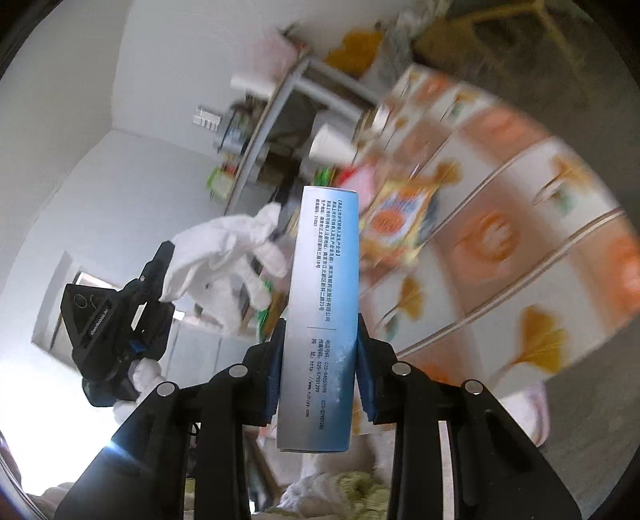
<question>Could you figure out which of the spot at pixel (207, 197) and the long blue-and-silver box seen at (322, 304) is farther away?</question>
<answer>spot at pixel (207, 197)</answer>
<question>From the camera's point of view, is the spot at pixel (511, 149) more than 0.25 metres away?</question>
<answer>no</answer>
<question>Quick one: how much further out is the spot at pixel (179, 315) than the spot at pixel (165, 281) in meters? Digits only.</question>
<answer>1.697</answer>
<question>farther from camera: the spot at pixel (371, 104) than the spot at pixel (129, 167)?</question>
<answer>no</answer>
